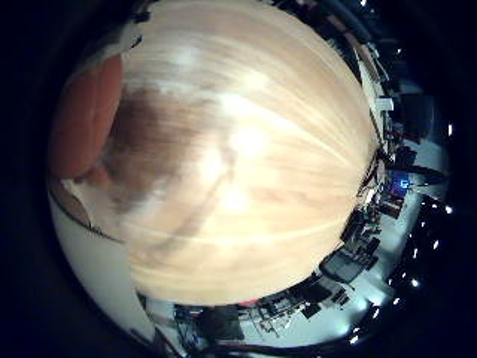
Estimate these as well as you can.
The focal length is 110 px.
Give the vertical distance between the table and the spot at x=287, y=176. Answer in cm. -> 0.0 cm
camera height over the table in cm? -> 11.0 cm
